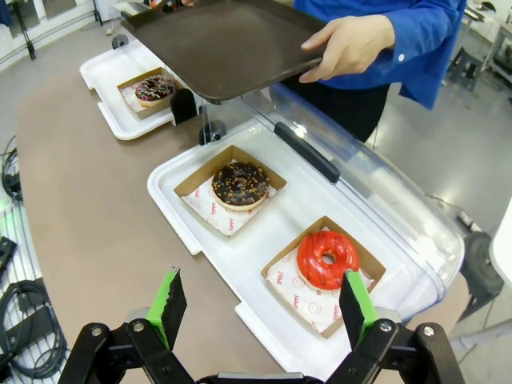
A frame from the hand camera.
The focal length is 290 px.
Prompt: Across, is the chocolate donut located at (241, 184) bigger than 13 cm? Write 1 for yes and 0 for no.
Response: 0

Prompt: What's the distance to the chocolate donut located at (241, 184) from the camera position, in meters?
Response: 0.477 m

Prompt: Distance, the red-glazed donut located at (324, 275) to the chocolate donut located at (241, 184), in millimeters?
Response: 200 mm

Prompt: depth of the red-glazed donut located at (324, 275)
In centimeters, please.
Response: 38.6 cm

